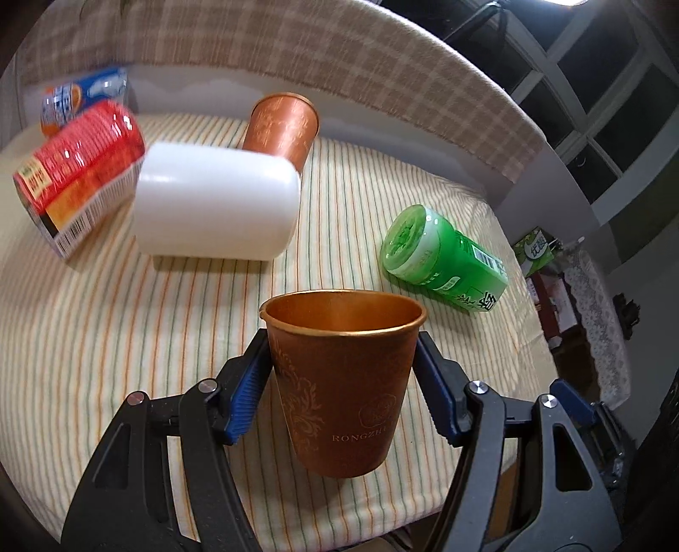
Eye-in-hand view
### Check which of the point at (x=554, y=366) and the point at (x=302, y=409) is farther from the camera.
the point at (x=554, y=366)

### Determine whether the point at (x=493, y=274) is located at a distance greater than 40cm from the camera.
nope

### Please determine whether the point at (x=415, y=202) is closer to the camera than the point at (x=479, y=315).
nope

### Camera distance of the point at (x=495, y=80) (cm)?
about 87.2cm

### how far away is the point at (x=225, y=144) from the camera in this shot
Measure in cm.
about 23.1cm

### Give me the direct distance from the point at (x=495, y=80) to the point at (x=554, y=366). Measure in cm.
about 130.7cm

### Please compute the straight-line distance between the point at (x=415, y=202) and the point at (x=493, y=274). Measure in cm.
about 14.4cm

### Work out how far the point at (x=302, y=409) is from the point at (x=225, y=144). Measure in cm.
about 25.5cm

